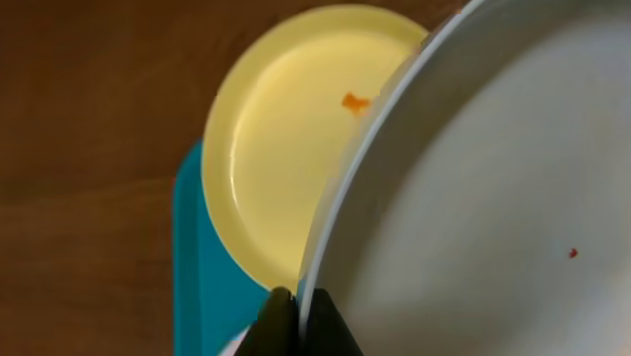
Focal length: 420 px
### For this image, determine the depth of the white plate at pixel [502, 188]. Answer in a sentence.
From the lens, the white plate at pixel [502, 188] is about 0.097 metres away.

### Can you tell if the surface at [203, 59] is more than 0.8 metres away from the camera?
no

### Camera distance of the surface at [253, 225]? Answer in a sentence.
The distance between the lens and the surface at [253, 225] is 0.288 metres.

### Determine whether the surface at [87, 192] or the surface at [237, 331] is closer to the camera. Answer in a sentence.
Depth-wise, of the surface at [87, 192] and the surface at [237, 331], the nearer is the surface at [237, 331].

### I need the actual distance from the surface at [89, 148] to the white plate at pixel [502, 188], not the on-screen one. Answer in a sentence.
Measured in 3D, the distance from the surface at [89, 148] to the white plate at pixel [502, 188] is 0.427 metres.

### Depth comparison between the surface at [543, 332] and the surface at [219, 259]: which is farther? Answer in a sentence.
Ranking the surface at [543, 332] and the surface at [219, 259] by depth, the farther comes out as the surface at [219, 259].

